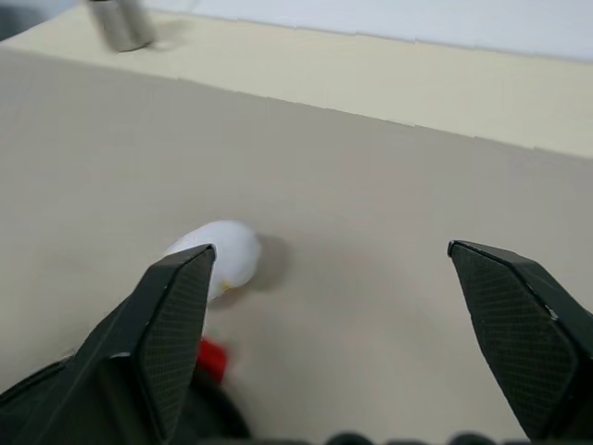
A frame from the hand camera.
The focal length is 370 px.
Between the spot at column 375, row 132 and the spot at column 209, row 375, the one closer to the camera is the spot at column 209, row 375.
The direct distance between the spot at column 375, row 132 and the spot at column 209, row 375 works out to 26 centimeters.
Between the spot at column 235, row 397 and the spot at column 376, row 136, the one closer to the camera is the spot at column 235, row 397.
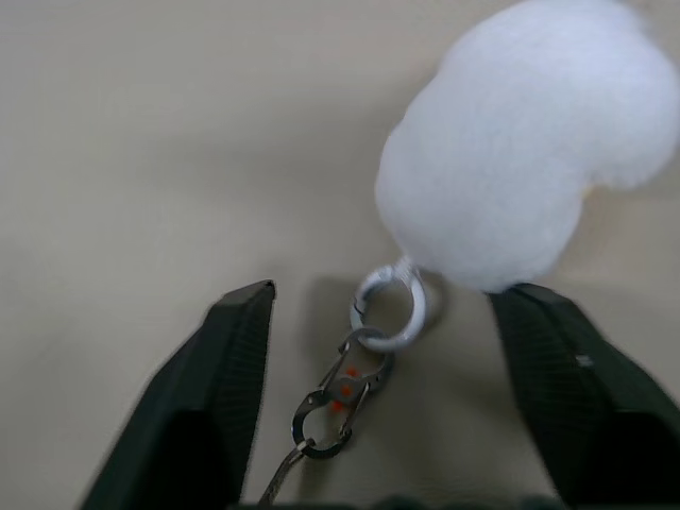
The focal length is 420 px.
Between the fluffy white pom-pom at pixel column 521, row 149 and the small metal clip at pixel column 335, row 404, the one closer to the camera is the fluffy white pom-pom.
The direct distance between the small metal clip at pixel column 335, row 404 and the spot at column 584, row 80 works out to 9 centimeters.
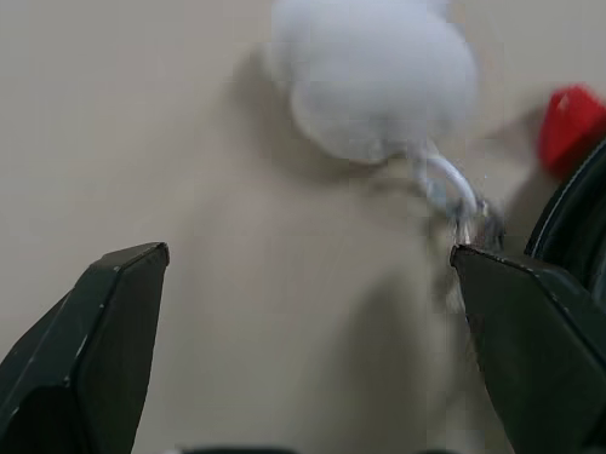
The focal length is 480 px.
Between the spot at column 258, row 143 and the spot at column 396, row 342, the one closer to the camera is the spot at column 396, row 342.
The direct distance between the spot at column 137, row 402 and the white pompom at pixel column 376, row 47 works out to 9 centimeters.
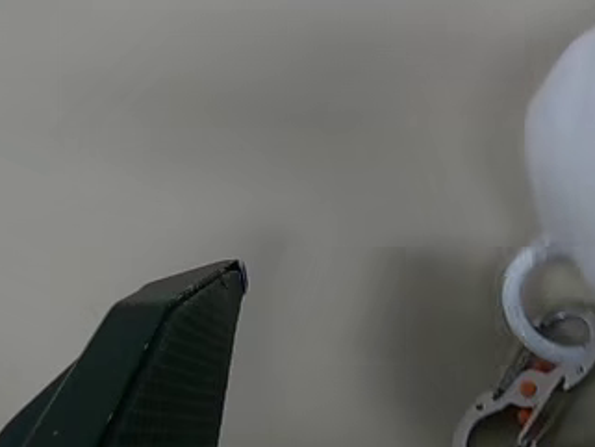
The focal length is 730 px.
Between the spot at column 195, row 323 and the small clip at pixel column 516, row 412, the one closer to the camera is the spot at column 195, row 323.
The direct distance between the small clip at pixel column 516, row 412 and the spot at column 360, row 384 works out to 3 centimeters.
